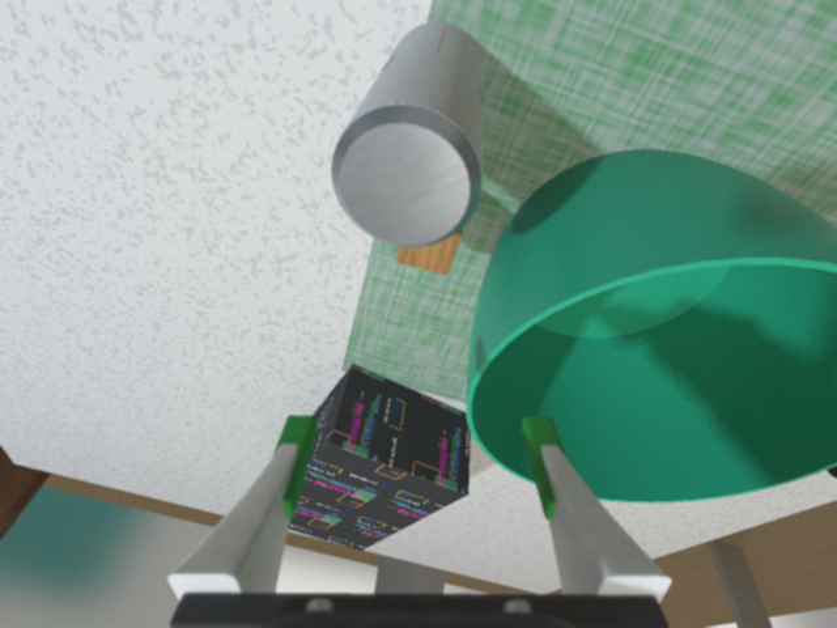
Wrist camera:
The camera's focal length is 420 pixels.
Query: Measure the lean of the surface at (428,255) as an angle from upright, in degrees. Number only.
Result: 90
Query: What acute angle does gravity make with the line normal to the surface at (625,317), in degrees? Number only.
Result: 0
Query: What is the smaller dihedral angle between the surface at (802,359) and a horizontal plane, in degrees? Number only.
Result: 85
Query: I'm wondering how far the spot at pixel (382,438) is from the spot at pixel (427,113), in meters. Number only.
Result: 0.327
